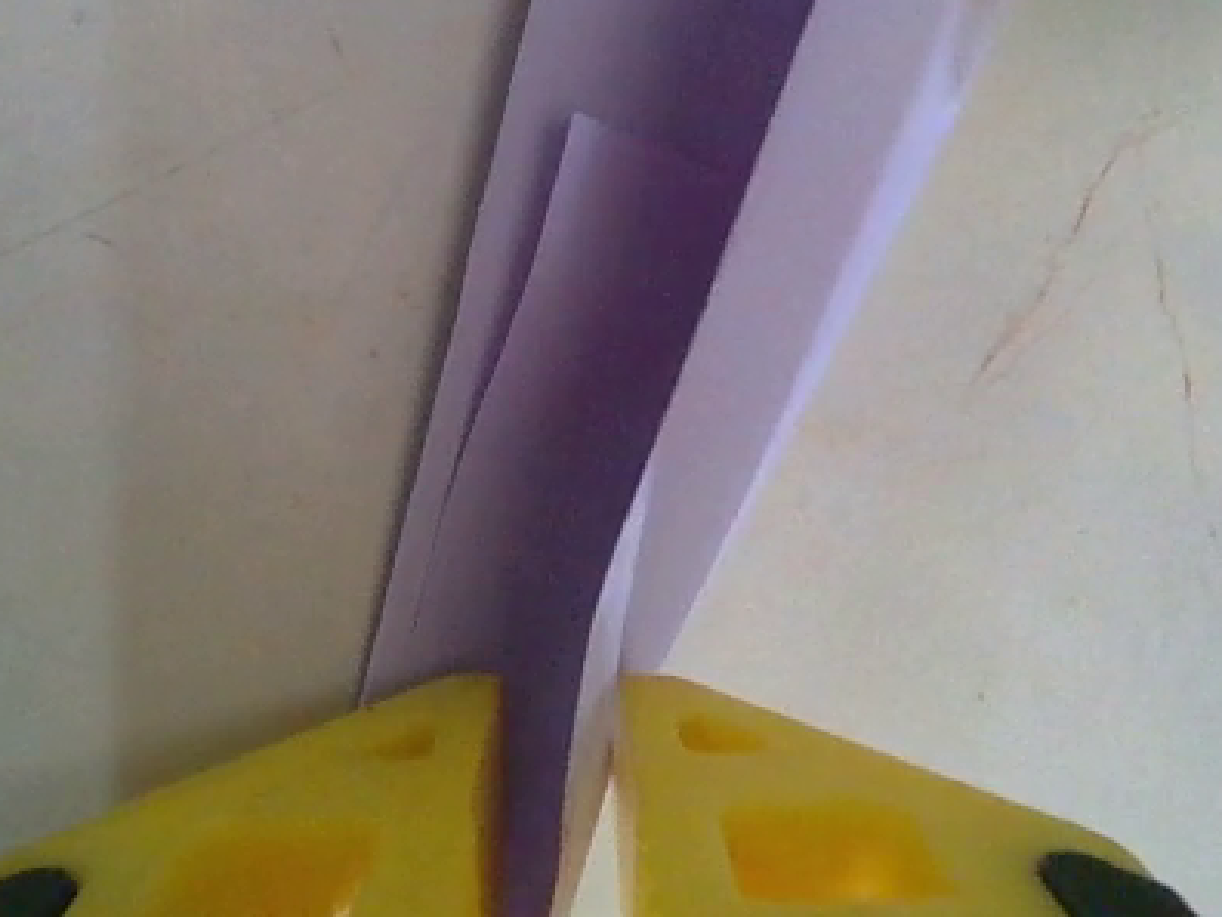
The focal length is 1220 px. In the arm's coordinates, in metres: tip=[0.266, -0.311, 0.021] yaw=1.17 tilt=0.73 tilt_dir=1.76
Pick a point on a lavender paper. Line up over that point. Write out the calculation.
Lavender paper: pixel (708, 100)
Spot straight below the gripper: (530, 722)
Error right in the image ≈ 0.017 m
Error up in the image ≈ 0.050 m
Image right, in the arm's axes = (cos(yaw), sin(yaw)) = (cos(1.17), sin(1.17)) = (0.390, 0.921)
Image up, in the arm's axes = (-sin(yaw), cos(yaw)) = (-0.921, 0.390)
Move = error right × image right + error up × image up = 0.017 × (0.390, 0.921) + 0.050 × (-0.921, 0.390) = (-0.039, 0.035) m
New position = tip + move = (0.266, -0.311) + (-0.039, 0.035) = (0.227, -0.276) m
Distance to move = √((-0.039)² + 0.035²) = 0.052 m
Already lined up (within 0.02 m)? 0.052 ≥ 0.02, so no
